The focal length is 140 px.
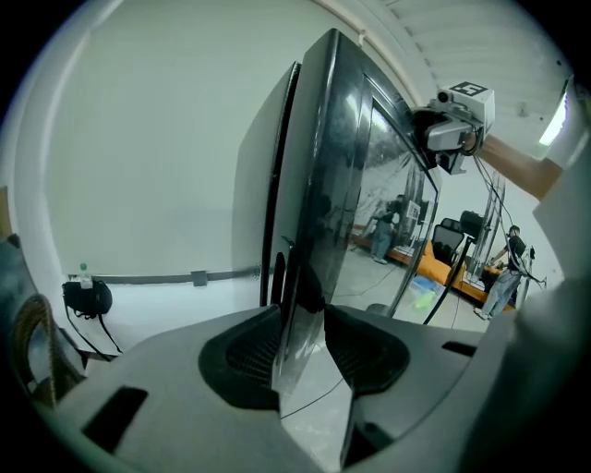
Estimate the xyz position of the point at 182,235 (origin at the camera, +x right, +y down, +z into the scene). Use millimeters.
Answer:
(-558, -6, 550)

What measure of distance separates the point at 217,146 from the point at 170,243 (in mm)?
500

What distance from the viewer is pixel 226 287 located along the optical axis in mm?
730

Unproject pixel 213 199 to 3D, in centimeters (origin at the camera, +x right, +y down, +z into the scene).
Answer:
(-39.6, -17.2, 57.4)

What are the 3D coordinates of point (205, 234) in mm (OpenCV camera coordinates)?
(-464, -10, 611)

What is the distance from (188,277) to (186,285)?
4.6 cm

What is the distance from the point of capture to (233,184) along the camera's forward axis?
59.4cm

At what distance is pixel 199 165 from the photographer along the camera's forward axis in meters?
0.48

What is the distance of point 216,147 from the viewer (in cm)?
49.3

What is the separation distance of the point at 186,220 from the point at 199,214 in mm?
67

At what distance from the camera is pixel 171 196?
0.47 m

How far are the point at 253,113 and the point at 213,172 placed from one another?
332 mm

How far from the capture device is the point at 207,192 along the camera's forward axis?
1.799ft

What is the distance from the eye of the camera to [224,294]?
0.69 m

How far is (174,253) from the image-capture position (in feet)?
1.81

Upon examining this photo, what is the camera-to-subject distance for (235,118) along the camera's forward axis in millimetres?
478
